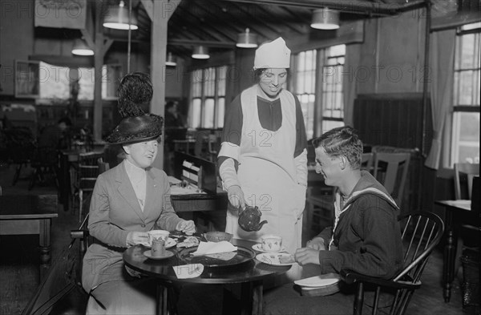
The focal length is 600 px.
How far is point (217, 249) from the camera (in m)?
2.666
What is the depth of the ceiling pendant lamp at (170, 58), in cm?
1464.1
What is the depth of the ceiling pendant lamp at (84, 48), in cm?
1003.1
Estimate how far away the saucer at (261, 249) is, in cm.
271.9
